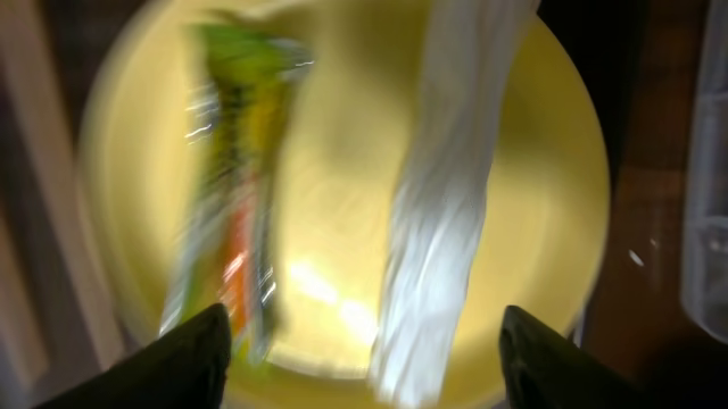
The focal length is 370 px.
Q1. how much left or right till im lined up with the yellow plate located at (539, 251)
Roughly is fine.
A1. right 7 cm

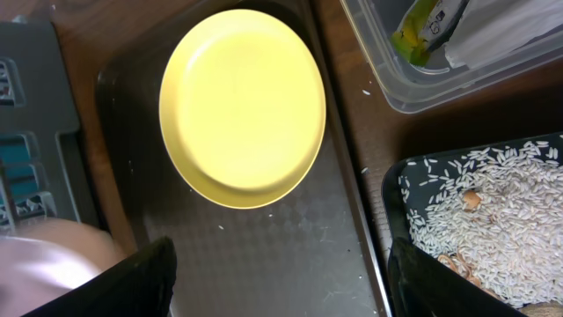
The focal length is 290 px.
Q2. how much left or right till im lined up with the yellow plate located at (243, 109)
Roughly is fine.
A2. left 4 cm

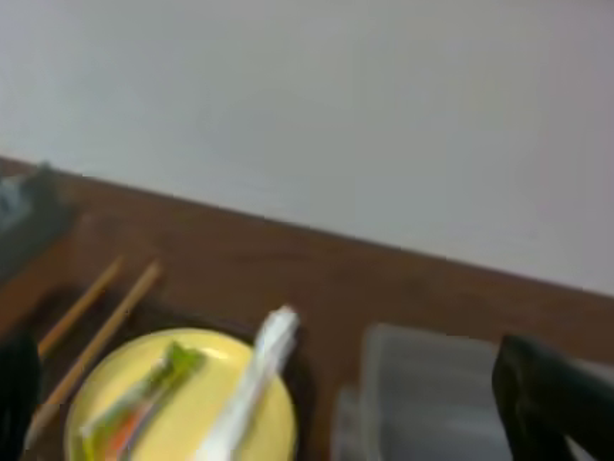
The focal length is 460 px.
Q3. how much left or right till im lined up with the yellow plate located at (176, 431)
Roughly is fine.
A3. left 7 cm

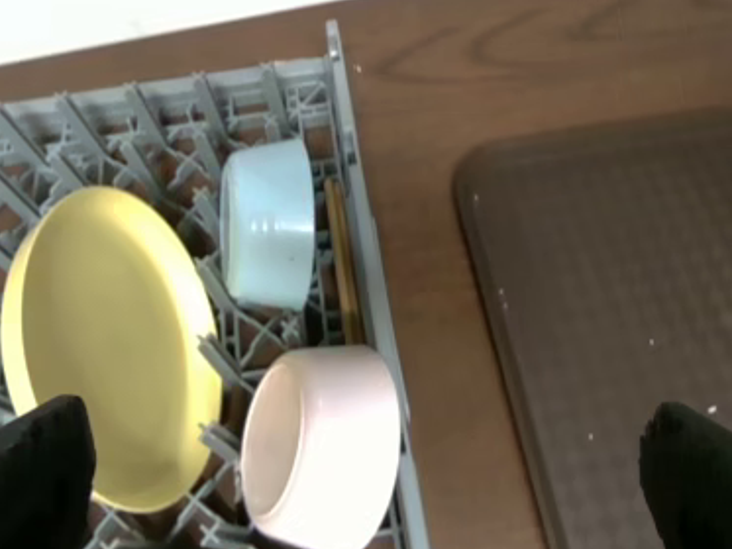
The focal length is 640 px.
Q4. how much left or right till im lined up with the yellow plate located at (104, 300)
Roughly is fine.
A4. left 16 cm

